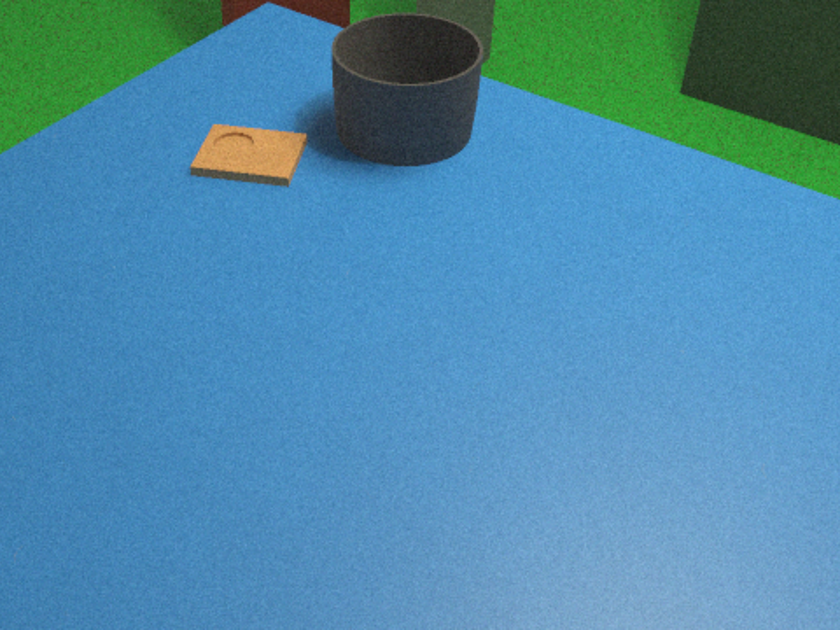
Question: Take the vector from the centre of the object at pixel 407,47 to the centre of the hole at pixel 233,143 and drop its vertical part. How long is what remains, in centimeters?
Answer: 15.5

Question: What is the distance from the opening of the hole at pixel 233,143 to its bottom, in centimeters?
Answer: 0.4

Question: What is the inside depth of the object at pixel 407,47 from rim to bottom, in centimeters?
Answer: 7.9

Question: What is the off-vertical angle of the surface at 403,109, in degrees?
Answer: 2

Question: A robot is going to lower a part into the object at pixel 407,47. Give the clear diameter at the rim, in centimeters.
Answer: 12.3

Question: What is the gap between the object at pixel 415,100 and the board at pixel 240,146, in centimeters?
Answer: 2.8

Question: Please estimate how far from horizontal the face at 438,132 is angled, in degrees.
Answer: 86

